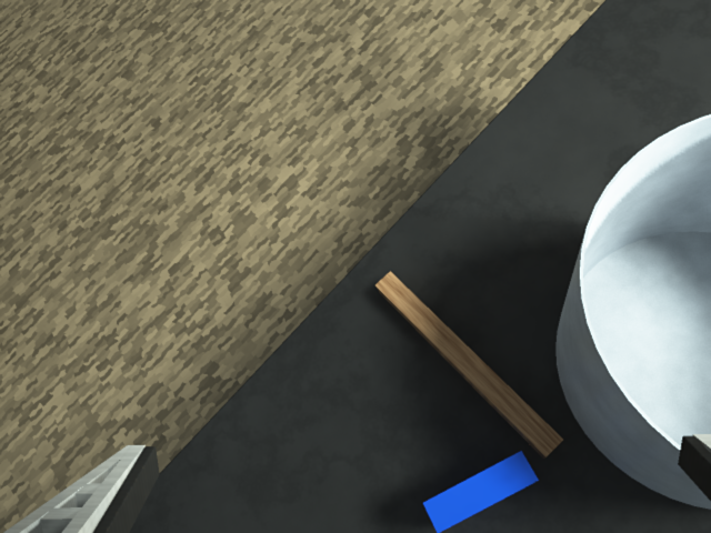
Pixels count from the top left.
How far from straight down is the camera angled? approximately 26 degrees
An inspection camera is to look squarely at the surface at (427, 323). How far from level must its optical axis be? approximately 90 degrees
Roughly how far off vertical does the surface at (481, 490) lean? approximately 90 degrees
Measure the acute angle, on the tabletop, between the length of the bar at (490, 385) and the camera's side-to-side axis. approximately 49 degrees
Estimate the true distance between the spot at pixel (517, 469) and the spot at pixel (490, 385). approximately 8 centimetres
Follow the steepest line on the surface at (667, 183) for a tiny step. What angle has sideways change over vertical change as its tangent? approximately 1 degree
